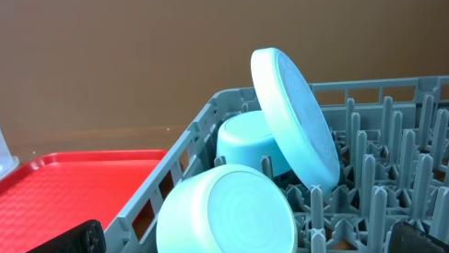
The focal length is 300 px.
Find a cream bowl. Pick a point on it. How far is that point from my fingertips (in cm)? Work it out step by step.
Where the fingertips would meet: at (246, 235), depth: about 9.5 cm
Cream bowl: at (227, 228), depth: about 21.4 cm
Ahead = object depth - fingertip depth = 21.4 - 9.5 = 11.9 cm
Right of the fingertips: about -1.4 cm
Down from the fingertips: about 3.9 cm
Distance = sqrt(ahead^2 + right^2 + down^2) = sqrt(11.9^2 + (-1.4)^2 + 3.9^2) = 12.6 cm
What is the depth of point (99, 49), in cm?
61.8
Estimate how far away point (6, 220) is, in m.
0.424
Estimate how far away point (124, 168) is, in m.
0.515
